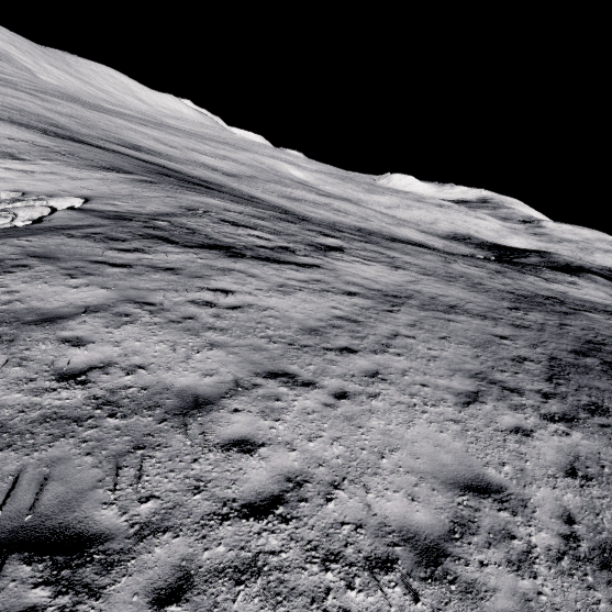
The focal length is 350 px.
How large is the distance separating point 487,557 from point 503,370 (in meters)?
6.33

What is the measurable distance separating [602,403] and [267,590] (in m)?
9.93

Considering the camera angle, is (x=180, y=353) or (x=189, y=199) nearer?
(x=180, y=353)

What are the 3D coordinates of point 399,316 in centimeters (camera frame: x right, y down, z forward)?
(322, 39, 1195)

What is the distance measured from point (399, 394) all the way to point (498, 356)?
513cm

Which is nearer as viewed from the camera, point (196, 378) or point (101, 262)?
point (196, 378)

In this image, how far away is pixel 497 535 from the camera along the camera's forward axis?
4.85 meters

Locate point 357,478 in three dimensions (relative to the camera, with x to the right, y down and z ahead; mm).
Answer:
(786, 2611, 5248)

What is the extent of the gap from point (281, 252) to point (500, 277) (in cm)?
1897

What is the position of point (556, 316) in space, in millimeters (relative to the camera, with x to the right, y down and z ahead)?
(12640, 567, 17253)

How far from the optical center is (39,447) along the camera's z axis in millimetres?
4835

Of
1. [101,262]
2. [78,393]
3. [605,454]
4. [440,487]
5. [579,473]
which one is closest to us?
[440,487]

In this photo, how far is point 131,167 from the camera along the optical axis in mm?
31460

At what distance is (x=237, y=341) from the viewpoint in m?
8.03

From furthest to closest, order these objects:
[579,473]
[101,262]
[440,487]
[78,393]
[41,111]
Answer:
[41,111], [101,262], [579,473], [78,393], [440,487]

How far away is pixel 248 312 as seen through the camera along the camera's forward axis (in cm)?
955

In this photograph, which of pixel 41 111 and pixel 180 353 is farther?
pixel 41 111

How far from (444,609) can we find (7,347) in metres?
7.93

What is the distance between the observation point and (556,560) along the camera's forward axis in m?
4.68

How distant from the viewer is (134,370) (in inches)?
258

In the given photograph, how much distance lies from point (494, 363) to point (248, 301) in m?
7.42

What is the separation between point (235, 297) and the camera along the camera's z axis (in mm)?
10204

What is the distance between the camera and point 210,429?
5.52 meters
